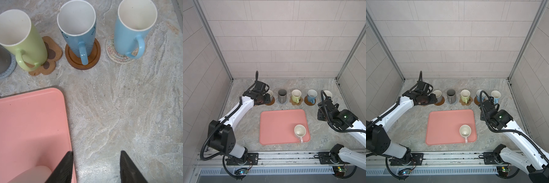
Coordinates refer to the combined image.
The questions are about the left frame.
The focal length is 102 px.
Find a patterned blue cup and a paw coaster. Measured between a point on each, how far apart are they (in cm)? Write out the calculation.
Patterned blue cup: pixel (78, 40), depth ≈ 21.7 cm
Paw coaster: pixel (51, 55), depth ≈ 31.8 cm
Offset in the image plane ≈ 10.1 cm
Depth offset = 31.8 − 21.7 = 10.1 cm
Straight-line distance = √(offset in the image plane² + depth offset²) = √(10.1² + 10.1²) = 14.3 cm
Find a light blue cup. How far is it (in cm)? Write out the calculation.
Pixel: (128, 36)
Edges: (115, 24), (150, 30)
Span in the image = √((150 − 115)² + (30 − 24)²) = 36 px
True span ≈ 7.6 cm
Distance from the camera = focal length × true span ÷ span in the image = 102 × 7.6 ÷ 36 = 21.5 cm
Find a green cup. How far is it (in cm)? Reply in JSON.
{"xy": [28, 46], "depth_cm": 22.7}
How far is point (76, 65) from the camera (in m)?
0.31
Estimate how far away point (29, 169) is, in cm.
24.6
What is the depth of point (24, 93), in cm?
30.7
